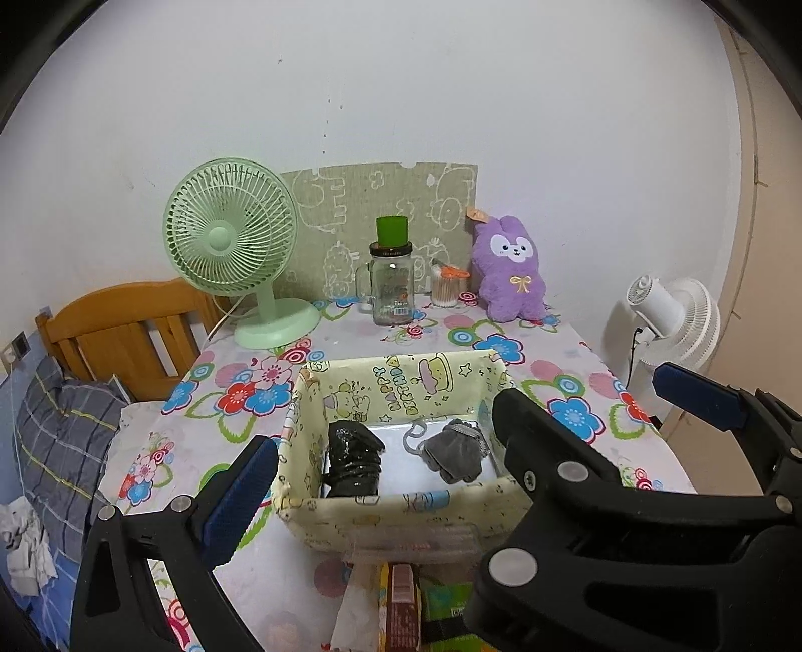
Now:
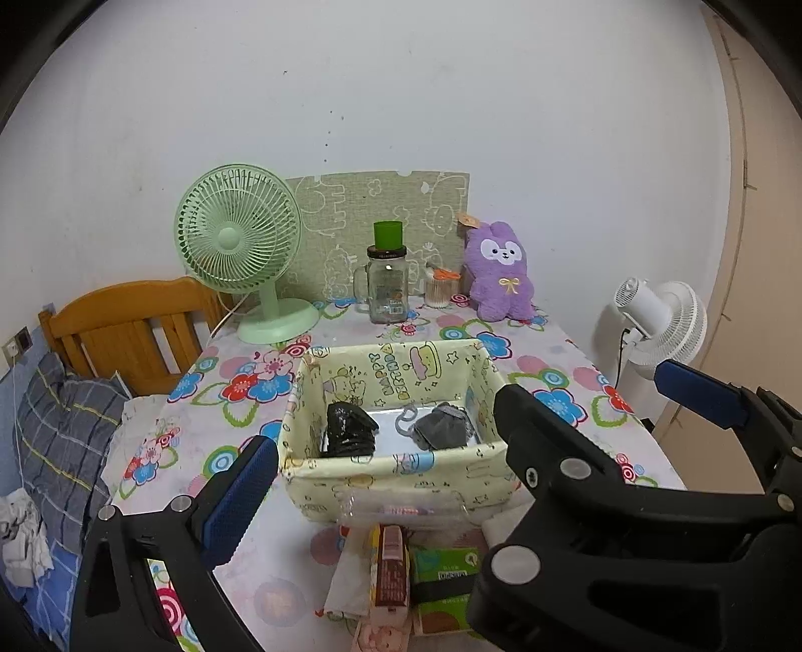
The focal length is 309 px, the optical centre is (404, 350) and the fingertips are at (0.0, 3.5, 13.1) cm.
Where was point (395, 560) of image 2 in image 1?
[406, 603]
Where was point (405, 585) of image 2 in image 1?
[416, 630]
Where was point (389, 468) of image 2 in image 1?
[399, 509]
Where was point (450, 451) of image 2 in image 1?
[467, 488]
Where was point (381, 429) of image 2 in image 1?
[387, 448]
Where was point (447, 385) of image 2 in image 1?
[459, 399]
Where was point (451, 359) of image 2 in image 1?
[464, 372]
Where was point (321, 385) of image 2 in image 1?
[321, 401]
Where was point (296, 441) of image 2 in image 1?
[294, 474]
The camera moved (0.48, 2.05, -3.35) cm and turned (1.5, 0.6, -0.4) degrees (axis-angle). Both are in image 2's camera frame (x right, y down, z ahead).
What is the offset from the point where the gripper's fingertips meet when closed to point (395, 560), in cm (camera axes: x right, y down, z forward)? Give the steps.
Same point in image 1: (406, 603)
Lens distortion: too large to triangulate
Estimated depth ≈ 17.6 cm
Right of the camera ≈ -0.6 cm
Down from the camera ≈ 14.3 cm
Offset = (right, down, depth) - fingertips = (-0.6, 14.3, 17.6) - (0.0, 3.5, 13.1) = (-0.6, 10.8, 4.5) cm
Between the fingers? no
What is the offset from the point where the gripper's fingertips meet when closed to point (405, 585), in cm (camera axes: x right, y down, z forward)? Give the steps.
Same point in image 1: (416, 630)
Lens distortion: too large to triangulate
Estimated depth ≈ 15.9 cm
Right of the camera ≈ 0.1 cm
Down from the camera ≈ 15.3 cm
Offset = (right, down, depth) - fingertips = (0.1, 15.3, 15.9) - (0.0, 3.5, 13.1) = (0.1, 11.8, 2.8) cm
Between the fingers? no
